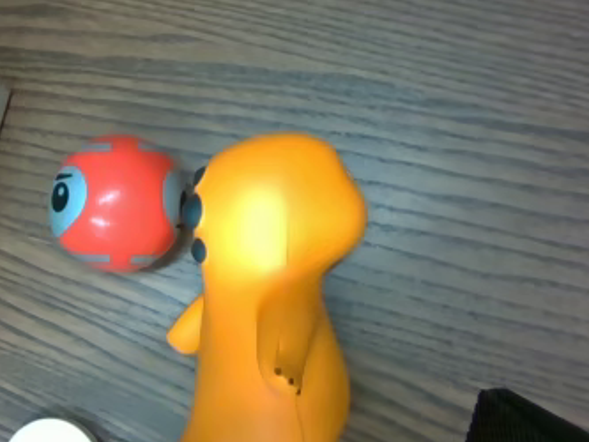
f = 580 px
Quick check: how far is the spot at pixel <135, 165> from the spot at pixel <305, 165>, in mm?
66

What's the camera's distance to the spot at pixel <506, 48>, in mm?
281

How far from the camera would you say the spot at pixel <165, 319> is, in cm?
26.5

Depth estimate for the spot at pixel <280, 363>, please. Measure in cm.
18.9

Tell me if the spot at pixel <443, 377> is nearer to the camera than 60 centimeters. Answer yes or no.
Yes.

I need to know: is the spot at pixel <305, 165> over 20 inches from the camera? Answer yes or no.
No.

